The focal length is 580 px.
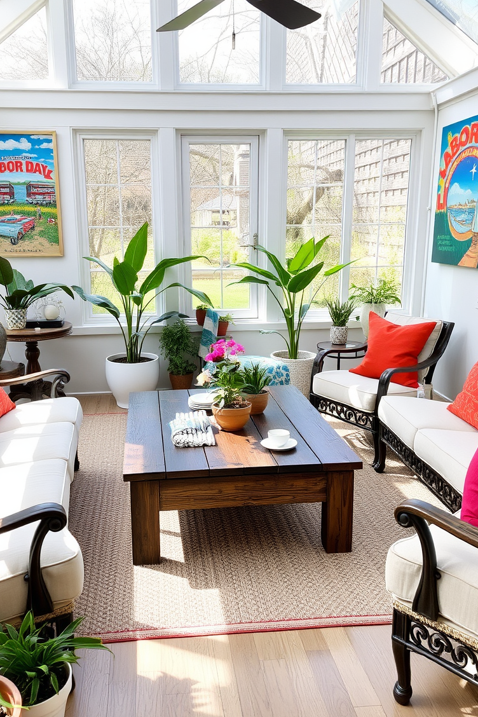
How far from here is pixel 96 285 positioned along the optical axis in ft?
16.1

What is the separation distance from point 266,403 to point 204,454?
579 millimetres

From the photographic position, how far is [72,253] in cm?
474

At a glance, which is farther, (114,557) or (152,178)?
(152,178)

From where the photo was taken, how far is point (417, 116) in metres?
4.81

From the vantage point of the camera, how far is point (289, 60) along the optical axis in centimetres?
468

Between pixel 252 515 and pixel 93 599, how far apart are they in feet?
3.13

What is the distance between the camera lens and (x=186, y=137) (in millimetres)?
4754

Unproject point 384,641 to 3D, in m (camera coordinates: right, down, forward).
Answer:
(0.53, 1.02, 2.18)

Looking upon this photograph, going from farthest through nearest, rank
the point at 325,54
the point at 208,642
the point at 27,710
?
the point at 325,54 > the point at 208,642 > the point at 27,710

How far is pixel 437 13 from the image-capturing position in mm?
4123

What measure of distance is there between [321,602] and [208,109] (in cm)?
378

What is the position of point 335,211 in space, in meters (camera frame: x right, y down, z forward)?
(0.84, -1.29, 5.03)

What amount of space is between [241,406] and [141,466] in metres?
0.61

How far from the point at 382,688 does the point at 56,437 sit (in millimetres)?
1700

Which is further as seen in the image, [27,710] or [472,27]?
[472,27]

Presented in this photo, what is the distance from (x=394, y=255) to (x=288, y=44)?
201 cm

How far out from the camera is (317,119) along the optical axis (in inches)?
187

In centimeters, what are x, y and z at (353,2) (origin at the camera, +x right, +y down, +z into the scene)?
(93, -291, 457)

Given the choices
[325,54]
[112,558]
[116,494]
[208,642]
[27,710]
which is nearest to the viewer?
[27,710]

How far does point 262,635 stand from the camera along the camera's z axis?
2181mm

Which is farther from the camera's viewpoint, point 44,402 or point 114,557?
point 44,402

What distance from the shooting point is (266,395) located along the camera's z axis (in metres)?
3.09
